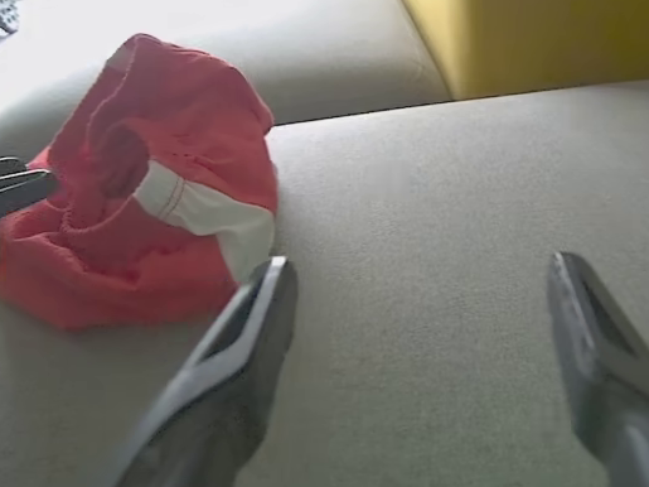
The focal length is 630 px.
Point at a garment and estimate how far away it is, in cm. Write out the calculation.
Position in the image: (149, 235)
Opposite edges: (60, 325), (246, 82)
Apparent size = √((246 - 60)² + (325 - 82)²) = 306 px
Physical size ≈ 15.0 cm
Distance = focal length · physical size / apparent size = 630 · 15.0 / 306 = 30.9 cm
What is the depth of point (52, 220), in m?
0.309
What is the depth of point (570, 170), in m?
0.380
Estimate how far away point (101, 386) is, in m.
0.268
